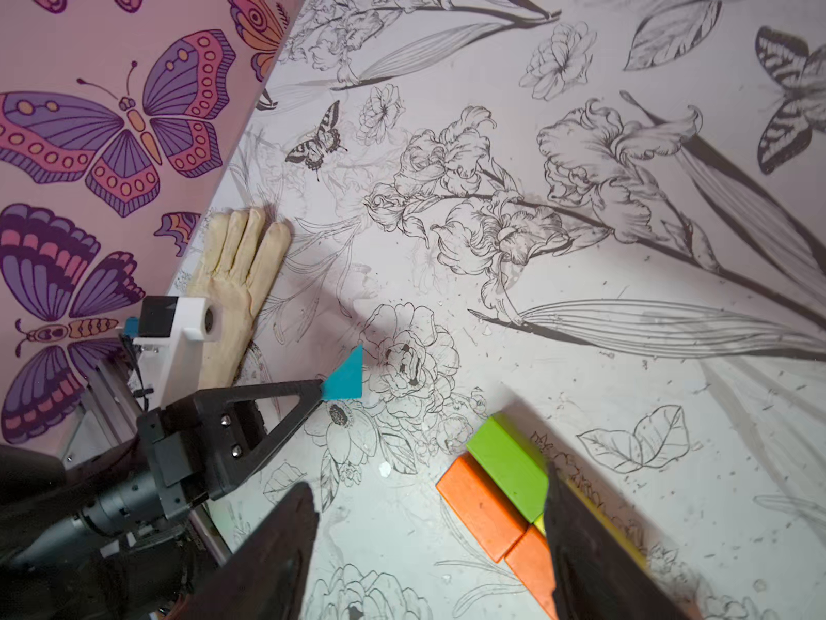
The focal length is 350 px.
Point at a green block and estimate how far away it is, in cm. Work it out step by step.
Pixel: (499, 446)
Opposite edges: (495, 483), (536, 448)
Span in pixels = sqrt((536 - 495)^2 + (483 - 448)^2) = 54 px
Physical span: about 3.5 cm
Distance = focal length * physical span / span in pixels = 350 * 3.5 / 54 = 22.7 cm
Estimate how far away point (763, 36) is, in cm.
23.5
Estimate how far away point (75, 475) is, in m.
0.228
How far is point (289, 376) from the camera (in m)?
0.368
